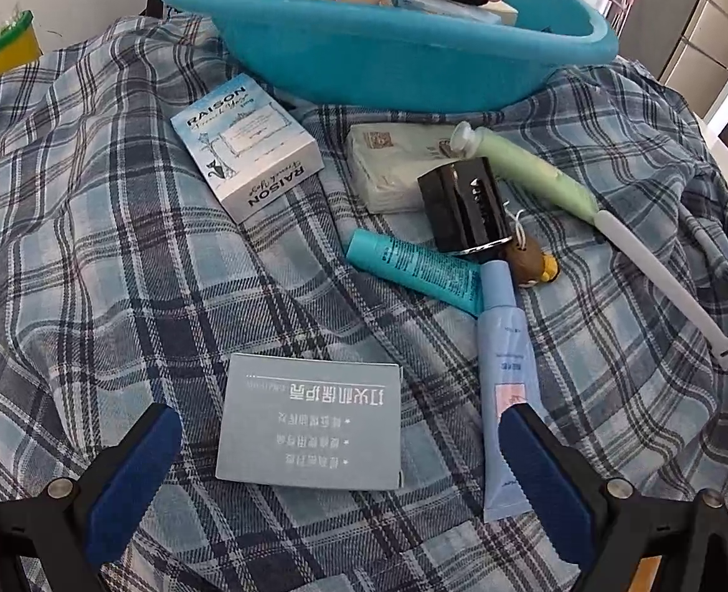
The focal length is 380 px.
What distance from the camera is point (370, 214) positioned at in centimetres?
19.6

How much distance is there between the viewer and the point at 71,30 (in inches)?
27.52

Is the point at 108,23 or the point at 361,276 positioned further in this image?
the point at 108,23

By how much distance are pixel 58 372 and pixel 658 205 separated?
338 millimetres

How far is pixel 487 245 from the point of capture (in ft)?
0.54

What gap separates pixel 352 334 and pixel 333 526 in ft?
0.26

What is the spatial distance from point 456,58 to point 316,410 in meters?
0.17

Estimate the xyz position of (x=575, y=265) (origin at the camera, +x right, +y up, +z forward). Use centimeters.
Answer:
(11.9, 1.7, 19.2)

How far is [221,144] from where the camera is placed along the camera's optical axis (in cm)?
18.0

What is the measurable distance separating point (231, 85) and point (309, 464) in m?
0.21

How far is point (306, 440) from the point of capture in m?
0.12

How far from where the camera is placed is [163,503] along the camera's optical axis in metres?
0.10

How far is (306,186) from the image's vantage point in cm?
19.1

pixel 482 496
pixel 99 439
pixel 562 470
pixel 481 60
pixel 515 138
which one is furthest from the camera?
pixel 515 138

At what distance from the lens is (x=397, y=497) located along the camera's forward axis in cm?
13.6

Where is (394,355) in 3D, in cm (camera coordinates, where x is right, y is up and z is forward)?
(1.3, -2.4, 15.7)

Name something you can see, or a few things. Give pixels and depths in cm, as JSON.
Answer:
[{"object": "flat grey-blue card box", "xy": [309, 429], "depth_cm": 12.5}, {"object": "pale blue tube", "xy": [505, 392], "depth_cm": 14.6}, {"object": "blue plaid cloth", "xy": [48, 273], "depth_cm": 14.5}, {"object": "white box", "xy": [247, 146], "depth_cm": 17.8}]

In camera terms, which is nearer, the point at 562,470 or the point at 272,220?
the point at 562,470
